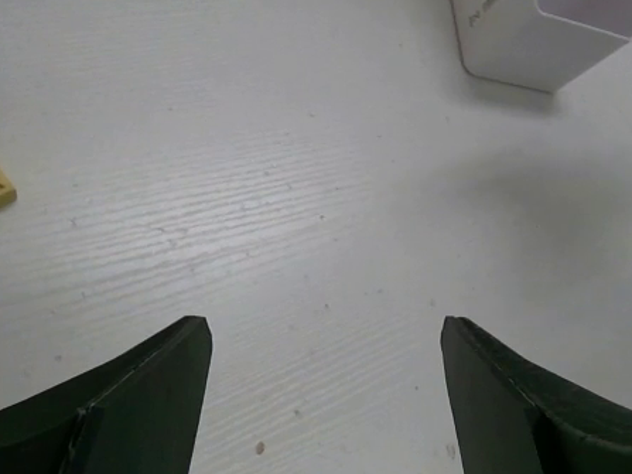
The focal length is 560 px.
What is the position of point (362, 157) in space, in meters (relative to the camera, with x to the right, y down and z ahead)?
(0.028, -0.047, 0.336)

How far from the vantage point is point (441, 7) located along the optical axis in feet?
1.333

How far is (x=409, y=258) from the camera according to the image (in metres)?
0.326

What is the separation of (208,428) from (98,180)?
0.128 m

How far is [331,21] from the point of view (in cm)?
36.1

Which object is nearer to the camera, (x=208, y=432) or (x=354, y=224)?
(x=208, y=432)

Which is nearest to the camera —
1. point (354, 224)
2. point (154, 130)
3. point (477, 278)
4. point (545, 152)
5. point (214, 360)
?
point (214, 360)

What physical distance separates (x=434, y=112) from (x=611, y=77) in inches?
8.03

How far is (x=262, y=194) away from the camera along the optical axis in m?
0.302

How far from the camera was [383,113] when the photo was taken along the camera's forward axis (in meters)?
0.353

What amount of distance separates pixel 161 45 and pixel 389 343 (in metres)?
0.203

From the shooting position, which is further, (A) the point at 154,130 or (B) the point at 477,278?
(B) the point at 477,278

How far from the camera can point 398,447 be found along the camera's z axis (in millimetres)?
285

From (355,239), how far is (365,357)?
0.218ft

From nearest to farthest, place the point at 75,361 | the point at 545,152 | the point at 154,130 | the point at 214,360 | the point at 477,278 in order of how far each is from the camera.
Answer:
the point at 75,361 → the point at 214,360 → the point at 154,130 → the point at 477,278 → the point at 545,152

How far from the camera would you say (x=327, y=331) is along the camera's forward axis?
0.291m

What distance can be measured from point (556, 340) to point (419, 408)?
11.6cm

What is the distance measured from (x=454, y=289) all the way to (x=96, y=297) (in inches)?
7.82

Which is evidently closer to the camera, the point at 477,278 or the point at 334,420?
the point at 334,420

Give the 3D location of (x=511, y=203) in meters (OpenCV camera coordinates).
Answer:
(0.133, -0.023, 0.372)

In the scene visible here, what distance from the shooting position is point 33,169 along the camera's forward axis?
26.2 centimetres

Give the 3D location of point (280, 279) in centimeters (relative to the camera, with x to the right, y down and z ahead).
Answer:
(-1.8, 2.2, 29.1)

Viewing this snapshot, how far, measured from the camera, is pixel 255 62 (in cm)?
32.8
